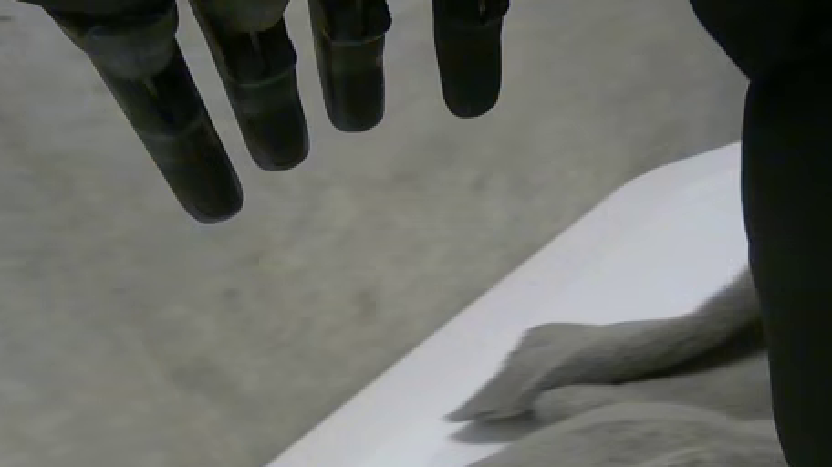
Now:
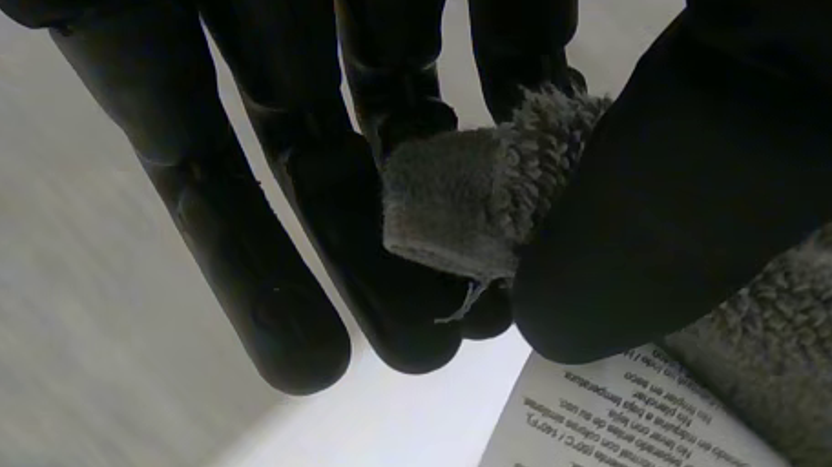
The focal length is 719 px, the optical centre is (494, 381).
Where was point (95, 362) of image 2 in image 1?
out of view
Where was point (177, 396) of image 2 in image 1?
out of view
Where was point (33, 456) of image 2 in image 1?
out of view
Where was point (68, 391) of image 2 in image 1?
out of view
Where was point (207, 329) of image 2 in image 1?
out of view
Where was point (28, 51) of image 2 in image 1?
out of view
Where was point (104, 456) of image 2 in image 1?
out of view
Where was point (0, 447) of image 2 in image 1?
out of view
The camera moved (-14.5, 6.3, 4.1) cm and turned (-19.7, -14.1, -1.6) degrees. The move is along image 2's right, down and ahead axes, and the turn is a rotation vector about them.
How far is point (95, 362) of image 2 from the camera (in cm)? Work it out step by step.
Same point in image 1: out of view, so can't triangulate
Estimated depth ≈ 57.4 cm
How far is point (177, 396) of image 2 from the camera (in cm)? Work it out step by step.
Same point in image 1: out of view, so can't triangulate
Estimated depth ≈ 60.5 cm
